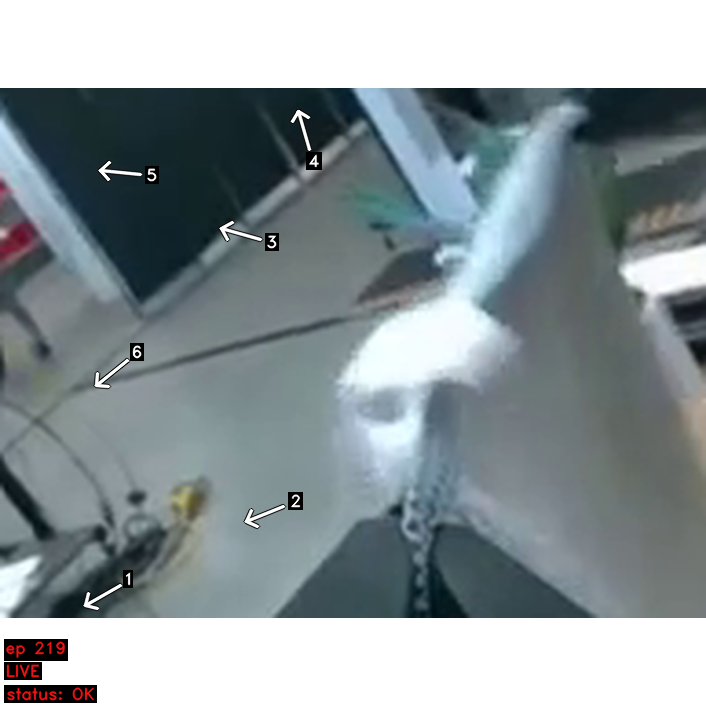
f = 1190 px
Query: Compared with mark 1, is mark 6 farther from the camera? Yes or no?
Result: yes
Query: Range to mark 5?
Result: 5.55 m from the camera.
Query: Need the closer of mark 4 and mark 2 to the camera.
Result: Mark 2 is closest.
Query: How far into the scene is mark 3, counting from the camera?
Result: 5.78 m from the camera.
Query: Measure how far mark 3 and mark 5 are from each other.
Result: ~0.64 m
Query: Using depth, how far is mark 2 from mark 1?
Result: Around 0.52 m.
